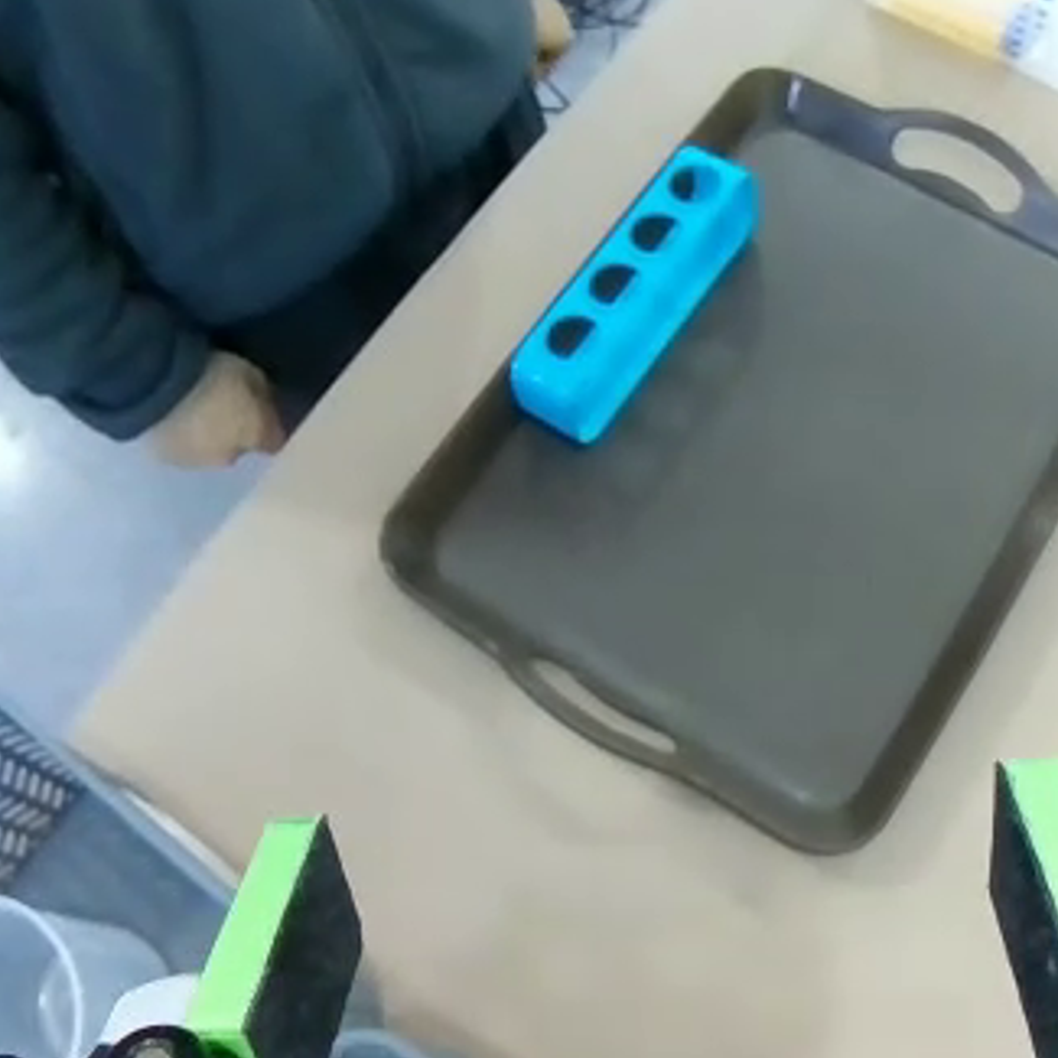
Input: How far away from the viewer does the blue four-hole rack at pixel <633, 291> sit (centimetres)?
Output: Approximately 60 centimetres.
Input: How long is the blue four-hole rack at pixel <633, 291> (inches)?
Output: 7 inches or so.
